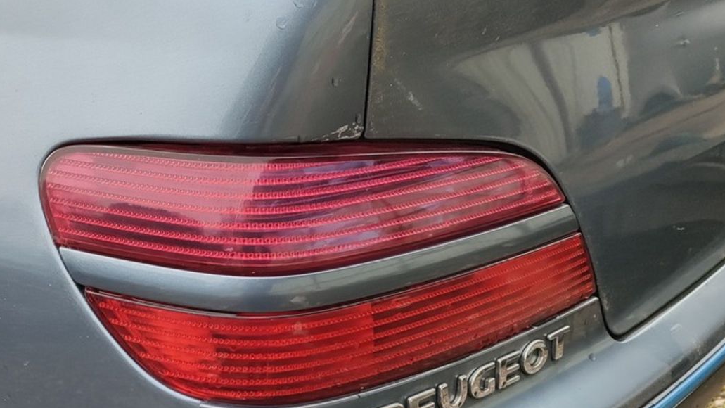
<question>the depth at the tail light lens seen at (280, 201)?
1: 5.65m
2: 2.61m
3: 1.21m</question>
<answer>3</answer>
